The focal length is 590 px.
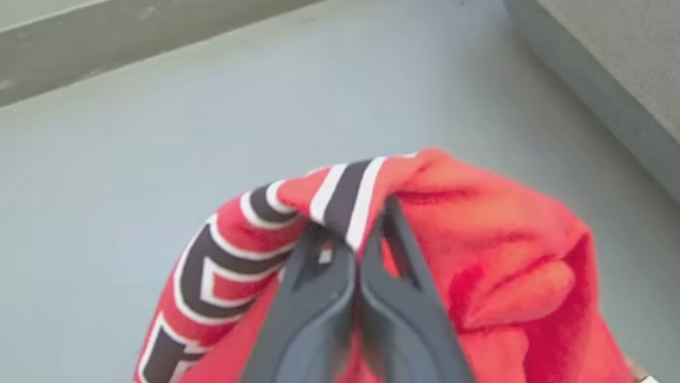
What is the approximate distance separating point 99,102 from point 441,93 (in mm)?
294

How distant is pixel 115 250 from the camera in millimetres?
414

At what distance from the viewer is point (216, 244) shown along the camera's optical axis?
0.104 metres

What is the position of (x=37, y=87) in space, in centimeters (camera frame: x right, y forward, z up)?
(-24.7, 46.6, 8.5)

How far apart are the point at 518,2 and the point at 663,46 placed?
141 millimetres

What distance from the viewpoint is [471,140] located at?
492 mm

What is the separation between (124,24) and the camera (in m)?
0.464

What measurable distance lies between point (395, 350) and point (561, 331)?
0.272 feet

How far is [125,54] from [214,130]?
0.347ft

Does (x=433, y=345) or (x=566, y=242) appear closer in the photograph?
(x=433, y=345)

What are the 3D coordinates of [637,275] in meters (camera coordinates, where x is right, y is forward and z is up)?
(0.226, 0.440, -0.063)

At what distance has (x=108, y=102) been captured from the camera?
47.8cm

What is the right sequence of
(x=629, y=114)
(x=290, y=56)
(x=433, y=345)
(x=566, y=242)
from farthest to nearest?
(x=290, y=56), (x=629, y=114), (x=566, y=242), (x=433, y=345)

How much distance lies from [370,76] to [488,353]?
42.0 cm

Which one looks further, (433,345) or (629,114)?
(629,114)

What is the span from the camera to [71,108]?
47.0 centimetres

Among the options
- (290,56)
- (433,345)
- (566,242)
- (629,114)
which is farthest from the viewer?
(290,56)

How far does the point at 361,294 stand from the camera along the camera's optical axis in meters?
0.080

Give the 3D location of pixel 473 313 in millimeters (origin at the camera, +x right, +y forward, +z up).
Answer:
(26, 114, -24)

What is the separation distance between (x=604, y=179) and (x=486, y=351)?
0.413 meters

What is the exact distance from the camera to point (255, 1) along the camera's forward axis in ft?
1.698

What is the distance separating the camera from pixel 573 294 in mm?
135
